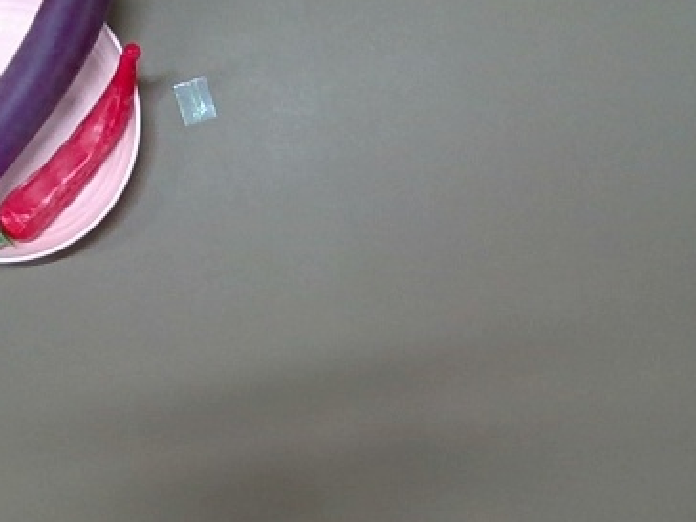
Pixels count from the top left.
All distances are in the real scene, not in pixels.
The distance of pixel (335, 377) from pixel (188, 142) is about 7.9 in.
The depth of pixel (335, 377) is 21.5 in.
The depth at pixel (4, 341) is 20.6 in.
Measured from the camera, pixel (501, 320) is 21.8 in away.
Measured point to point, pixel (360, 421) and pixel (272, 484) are 3.2 in apart.
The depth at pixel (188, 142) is 20.8 in.
